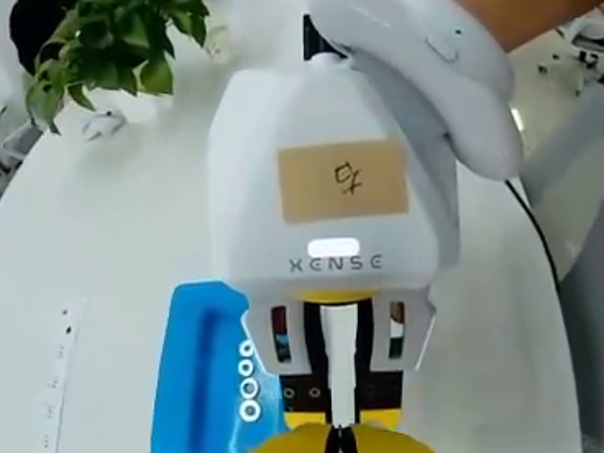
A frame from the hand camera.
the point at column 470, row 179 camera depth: 15.2 inches.
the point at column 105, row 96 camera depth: 23.6 inches.
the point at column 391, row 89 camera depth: 2.8 inches.
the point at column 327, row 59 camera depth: 3.4 inches.
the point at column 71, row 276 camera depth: 17.4 inches.
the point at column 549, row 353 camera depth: 9.6 inches.
